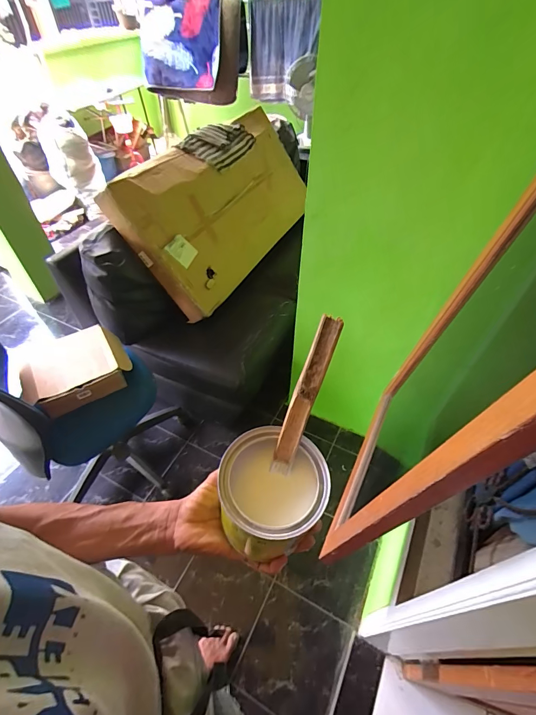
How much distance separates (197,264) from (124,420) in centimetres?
72.1

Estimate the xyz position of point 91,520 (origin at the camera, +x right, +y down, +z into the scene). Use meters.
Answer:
(-0.202, 0.187, 0.399)

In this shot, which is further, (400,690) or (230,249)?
(230,249)

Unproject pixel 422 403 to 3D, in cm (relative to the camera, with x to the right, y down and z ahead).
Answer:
(54.5, 16.1, 122.7)

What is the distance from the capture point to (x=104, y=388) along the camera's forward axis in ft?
3.925

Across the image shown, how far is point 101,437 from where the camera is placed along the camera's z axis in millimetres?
1236

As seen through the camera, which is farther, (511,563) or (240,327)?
(240,327)

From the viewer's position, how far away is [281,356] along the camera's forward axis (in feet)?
4.872

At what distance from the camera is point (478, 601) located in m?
0.494

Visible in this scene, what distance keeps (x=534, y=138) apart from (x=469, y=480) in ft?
2.491

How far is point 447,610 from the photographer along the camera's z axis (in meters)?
0.574

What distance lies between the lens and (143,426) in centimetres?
156.4

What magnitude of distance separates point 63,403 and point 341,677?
48.39 inches

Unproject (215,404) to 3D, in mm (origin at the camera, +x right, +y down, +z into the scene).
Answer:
(-234, 212, 1560)

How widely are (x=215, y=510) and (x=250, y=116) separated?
81.16 inches

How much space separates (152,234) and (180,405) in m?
0.755

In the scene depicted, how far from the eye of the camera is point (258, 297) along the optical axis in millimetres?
1726

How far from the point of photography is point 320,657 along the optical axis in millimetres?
1100

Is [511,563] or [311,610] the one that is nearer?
[511,563]

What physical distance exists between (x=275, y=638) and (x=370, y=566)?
0.406 metres

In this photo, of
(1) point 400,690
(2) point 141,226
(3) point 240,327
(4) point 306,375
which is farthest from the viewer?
(3) point 240,327

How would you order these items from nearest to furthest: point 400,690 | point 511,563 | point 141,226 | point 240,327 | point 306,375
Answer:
point 306,375 < point 511,563 < point 400,690 < point 141,226 < point 240,327

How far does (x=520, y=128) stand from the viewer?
2.368 ft
